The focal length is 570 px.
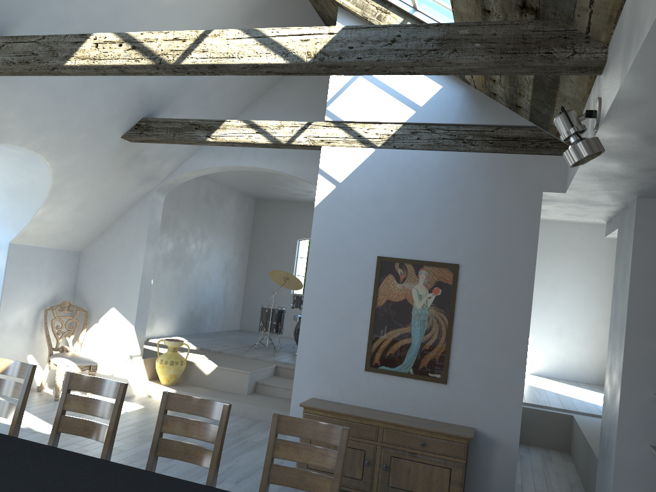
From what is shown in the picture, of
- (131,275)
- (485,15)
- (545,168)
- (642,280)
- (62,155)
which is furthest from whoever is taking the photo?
(131,275)

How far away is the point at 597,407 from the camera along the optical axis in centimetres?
787

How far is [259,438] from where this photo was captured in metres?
6.24

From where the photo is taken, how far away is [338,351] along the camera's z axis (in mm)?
5242

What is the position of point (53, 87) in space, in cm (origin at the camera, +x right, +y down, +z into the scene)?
(-246, -142, 510)

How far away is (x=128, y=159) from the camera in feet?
21.8

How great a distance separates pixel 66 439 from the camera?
5.46 meters

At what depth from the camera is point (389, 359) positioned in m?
5.08

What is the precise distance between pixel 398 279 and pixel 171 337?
19.7 ft

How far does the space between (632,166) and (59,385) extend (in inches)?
254

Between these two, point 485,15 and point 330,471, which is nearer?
point 485,15

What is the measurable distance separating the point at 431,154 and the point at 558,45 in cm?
217

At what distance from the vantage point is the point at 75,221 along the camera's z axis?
709cm

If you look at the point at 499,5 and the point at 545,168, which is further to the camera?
the point at 545,168

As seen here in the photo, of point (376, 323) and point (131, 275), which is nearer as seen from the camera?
point (376, 323)

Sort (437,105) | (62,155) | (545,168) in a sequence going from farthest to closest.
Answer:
(62,155)
(437,105)
(545,168)

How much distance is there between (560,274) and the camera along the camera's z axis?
10.7 meters

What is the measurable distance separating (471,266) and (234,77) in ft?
11.5

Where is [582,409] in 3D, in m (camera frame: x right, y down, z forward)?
(3.39, 2.17, 7.57)

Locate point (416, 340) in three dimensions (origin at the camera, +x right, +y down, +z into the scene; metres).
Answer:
(0.78, 0.84, 5.03)

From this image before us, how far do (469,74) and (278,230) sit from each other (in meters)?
9.43

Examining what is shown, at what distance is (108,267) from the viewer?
762 centimetres

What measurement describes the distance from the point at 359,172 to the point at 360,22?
4.83 feet
